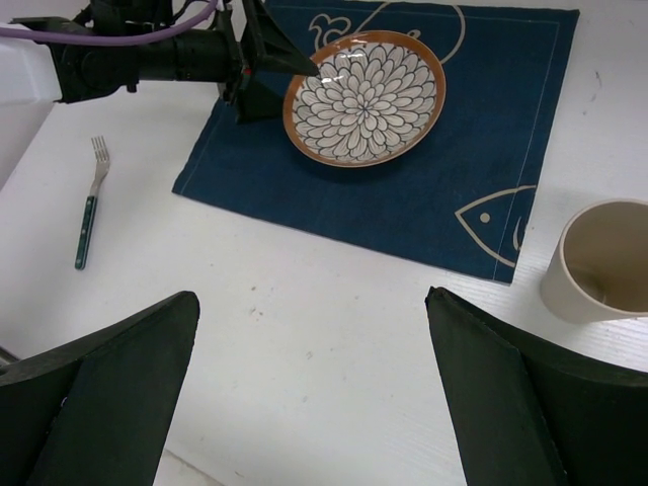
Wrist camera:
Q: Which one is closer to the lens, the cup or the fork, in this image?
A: the cup
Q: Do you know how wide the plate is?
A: 205 mm
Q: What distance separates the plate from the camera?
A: 521 mm
